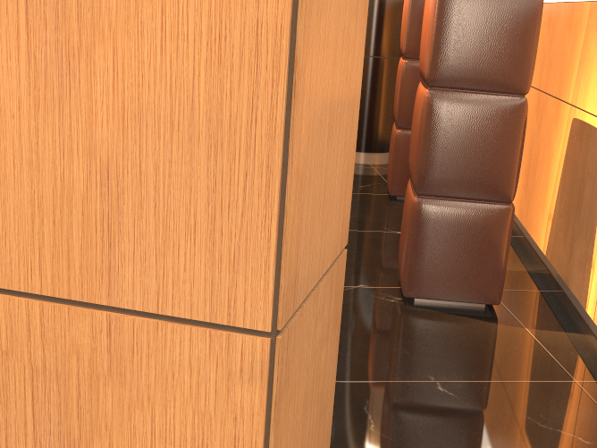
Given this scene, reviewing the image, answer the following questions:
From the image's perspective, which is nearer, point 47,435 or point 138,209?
point 138,209

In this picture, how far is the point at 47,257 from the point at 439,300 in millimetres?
2917

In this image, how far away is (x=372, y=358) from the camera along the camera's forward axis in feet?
10.2

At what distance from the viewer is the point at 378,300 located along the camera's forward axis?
3.71 metres

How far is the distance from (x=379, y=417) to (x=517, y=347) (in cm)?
91

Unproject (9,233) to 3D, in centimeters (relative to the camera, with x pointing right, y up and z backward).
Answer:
(-36, -1, -100)

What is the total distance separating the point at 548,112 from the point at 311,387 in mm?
3651

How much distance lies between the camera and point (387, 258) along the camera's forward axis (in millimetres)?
4347

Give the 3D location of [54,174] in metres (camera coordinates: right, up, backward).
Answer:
(-0.29, 0.06, -0.97)

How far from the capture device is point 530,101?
4.92 m

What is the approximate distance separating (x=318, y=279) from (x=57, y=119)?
1.34ft

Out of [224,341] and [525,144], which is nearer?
[224,341]

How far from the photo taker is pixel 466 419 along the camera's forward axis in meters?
2.67

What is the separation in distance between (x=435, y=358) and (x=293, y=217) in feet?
7.65

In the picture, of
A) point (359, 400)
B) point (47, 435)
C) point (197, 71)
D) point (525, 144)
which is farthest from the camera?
point (525, 144)

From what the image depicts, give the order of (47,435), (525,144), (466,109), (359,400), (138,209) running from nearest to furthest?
(138,209)
(47,435)
(359,400)
(466,109)
(525,144)

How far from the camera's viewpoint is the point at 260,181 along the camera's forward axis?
0.90m

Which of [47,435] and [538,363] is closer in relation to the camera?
[47,435]

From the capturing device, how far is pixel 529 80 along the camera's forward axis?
3368 millimetres

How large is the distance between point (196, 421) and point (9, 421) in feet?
0.87

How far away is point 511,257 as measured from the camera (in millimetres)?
4533

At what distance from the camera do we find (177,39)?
2.91 ft

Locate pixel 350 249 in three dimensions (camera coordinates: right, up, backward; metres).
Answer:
(0.30, -0.14, -4.48)
